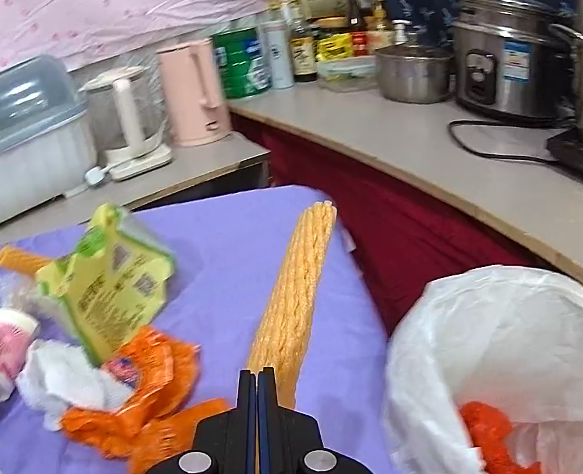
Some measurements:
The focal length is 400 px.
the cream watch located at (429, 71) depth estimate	not in view
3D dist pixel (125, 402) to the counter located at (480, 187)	0.475 m
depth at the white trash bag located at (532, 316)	0.359 m
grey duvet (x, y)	no grey duvet in this image
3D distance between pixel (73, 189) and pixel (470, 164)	0.756 m
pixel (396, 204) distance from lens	0.666 m
